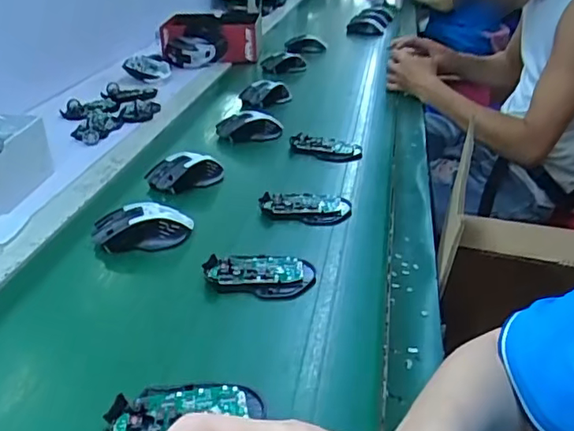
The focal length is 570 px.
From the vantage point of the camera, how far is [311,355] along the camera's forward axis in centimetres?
50.9

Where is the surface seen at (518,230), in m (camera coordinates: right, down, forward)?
(0.352, 0.023, 0.872)

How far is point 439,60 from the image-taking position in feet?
3.661

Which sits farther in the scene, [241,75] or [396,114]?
[241,75]

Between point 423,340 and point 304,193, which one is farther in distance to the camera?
point 304,193

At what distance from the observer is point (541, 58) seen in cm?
113.2

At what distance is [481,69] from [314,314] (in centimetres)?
88.7

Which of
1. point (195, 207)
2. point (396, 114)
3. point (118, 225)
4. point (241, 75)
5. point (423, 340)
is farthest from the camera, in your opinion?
point (241, 75)

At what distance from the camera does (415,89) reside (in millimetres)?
1147

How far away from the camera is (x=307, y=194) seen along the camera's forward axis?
0.756 m

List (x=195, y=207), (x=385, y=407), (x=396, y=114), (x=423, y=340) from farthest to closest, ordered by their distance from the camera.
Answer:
(x=396, y=114) → (x=195, y=207) → (x=423, y=340) → (x=385, y=407)

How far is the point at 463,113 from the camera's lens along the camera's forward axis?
4.122 feet

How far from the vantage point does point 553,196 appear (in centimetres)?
119.0

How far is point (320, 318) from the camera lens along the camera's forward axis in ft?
1.808

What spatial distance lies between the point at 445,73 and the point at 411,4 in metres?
0.875

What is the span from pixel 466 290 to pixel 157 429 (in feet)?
1.481

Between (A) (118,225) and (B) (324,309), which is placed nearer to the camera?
(B) (324,309)

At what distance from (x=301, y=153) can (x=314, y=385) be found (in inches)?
19.23

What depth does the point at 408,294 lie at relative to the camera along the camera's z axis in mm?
582

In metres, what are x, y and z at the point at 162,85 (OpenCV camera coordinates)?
(-0.270, -0.282, 1.246)

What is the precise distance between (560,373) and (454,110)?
3.201ft

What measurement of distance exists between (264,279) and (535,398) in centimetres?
30.2

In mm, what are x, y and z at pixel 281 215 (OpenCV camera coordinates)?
(-6, 0, 718)
